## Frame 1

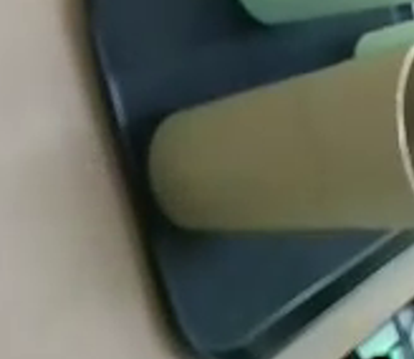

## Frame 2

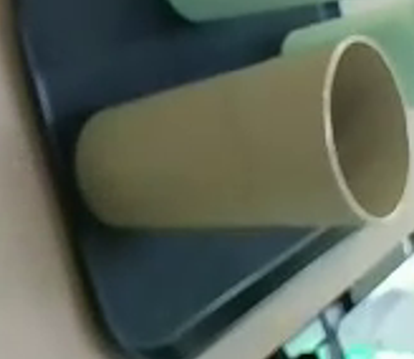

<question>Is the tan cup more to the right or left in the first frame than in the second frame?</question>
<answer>right</answer>
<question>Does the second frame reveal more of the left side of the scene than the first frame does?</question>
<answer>no</answer>
